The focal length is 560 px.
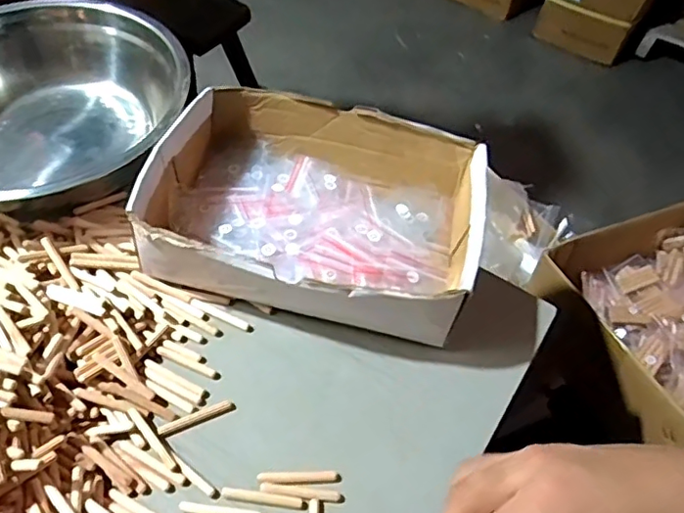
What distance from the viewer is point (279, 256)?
43.2cm

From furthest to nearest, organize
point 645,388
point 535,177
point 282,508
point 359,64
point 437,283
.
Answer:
point 359,64 > point 535,177 > point 645,388 > point 437,283 > point 282,508

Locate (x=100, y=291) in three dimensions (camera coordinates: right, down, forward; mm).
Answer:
(-176, 25, 397)

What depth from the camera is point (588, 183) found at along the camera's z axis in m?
1.684

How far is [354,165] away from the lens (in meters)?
0.511

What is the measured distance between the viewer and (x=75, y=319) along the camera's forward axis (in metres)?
0.378

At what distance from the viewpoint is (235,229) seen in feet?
1.462

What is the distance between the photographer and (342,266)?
0.431m

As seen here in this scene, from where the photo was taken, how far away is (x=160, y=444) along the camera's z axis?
1.156ft

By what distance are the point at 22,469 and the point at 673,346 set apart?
0.654 m

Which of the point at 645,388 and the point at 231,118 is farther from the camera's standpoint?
the point at 645,388

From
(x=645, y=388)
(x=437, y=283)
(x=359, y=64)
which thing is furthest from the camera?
(x=359, y=64)

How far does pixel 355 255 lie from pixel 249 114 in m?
0.161

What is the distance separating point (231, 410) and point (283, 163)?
0.731 feet

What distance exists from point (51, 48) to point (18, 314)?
0.258 meters

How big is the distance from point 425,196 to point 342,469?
9.66 inches

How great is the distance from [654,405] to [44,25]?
2.148ft

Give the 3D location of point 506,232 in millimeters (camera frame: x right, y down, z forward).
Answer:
(243, -36, 851)

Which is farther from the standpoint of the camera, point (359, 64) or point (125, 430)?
point (359, 64)

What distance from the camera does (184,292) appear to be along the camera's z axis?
0.420 meters

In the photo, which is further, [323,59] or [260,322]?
[323,59]

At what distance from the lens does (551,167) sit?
1724 mm

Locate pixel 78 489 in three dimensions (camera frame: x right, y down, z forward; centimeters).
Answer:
(-15.4, 13.7, 31.9)
